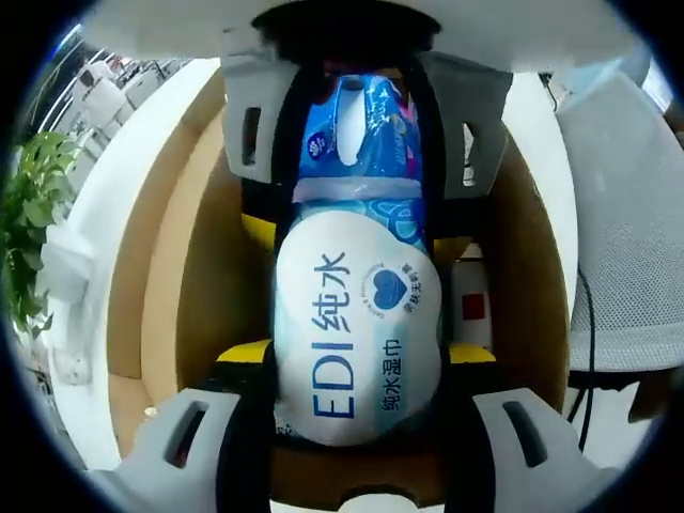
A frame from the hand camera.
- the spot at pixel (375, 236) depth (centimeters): 10.6
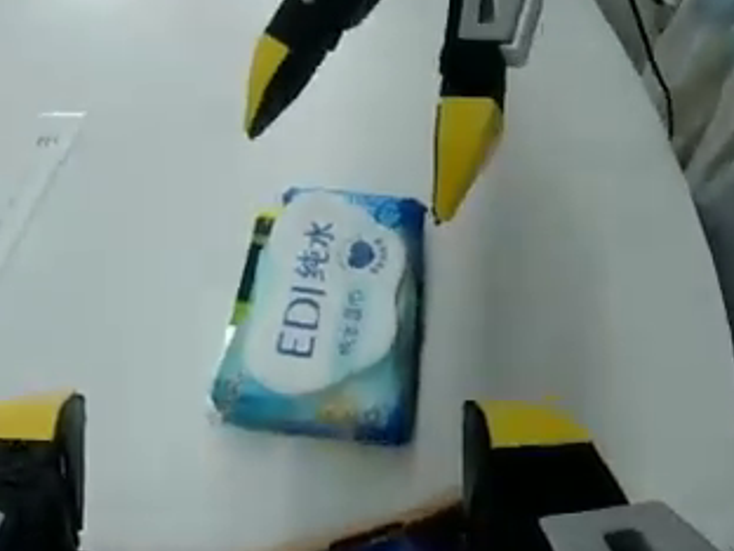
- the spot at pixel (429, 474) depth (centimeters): 26.8
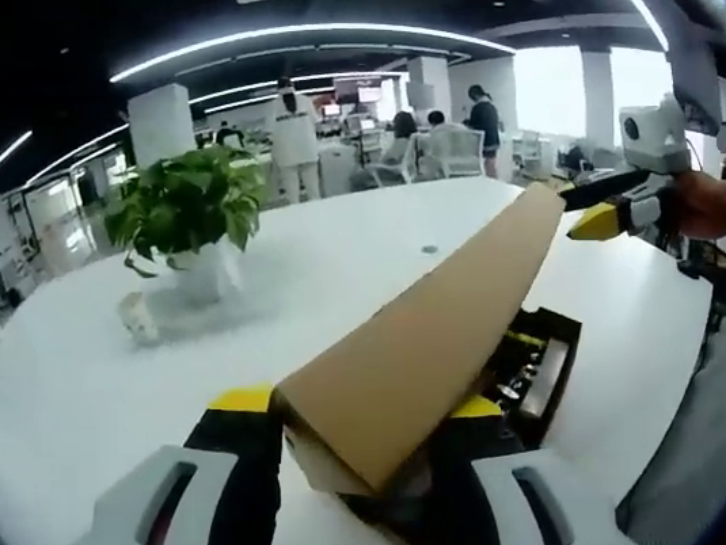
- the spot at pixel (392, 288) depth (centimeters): 52.3
